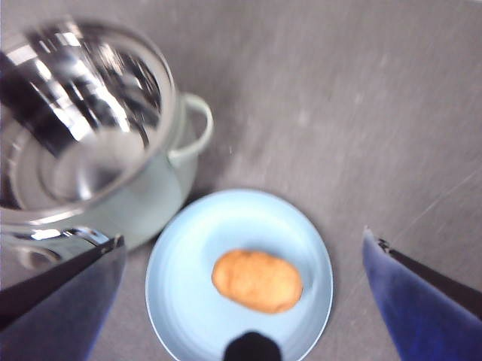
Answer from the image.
The orange-brown potato — how long is it? 0.090 metres
Any idea how far the plate at pixel x=194, y=321 is from the orange-brown potato at pixel x=258, y=280? 0.093 metres
How wide does the hand have to open to take the orange-brown potato? 0.055 metres
